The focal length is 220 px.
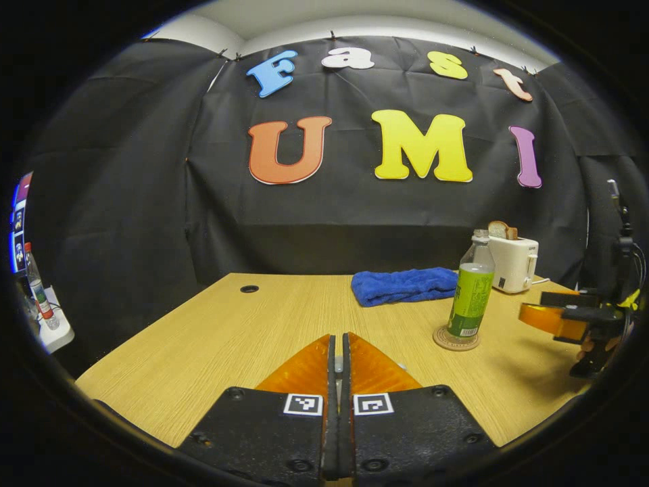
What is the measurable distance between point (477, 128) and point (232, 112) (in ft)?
3.115

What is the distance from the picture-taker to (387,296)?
448 millimetres

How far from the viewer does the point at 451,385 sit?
179 millimetres

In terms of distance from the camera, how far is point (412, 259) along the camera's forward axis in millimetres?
650

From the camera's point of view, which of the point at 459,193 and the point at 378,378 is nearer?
the point at 378,378

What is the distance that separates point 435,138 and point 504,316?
643 mm

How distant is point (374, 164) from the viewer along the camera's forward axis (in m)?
0.635

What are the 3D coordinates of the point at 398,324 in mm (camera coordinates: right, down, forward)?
(139, 173, 365)

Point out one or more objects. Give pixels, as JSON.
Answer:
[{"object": "pale ceiling", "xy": [378, 17]}, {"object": "small white shelf", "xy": [57, 331]}]

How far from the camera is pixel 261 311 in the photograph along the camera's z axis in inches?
17.32

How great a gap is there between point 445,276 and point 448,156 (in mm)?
456

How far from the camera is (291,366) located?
0.099m

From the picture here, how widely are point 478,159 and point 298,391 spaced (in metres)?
0.841

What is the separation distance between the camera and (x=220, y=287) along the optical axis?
57.6 cm

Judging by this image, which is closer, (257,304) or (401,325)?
(401,325)

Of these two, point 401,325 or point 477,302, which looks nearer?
point 477,302

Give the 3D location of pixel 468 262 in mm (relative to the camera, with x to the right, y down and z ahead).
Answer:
(204, 30, 258)

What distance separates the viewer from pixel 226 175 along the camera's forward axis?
2.232 feet
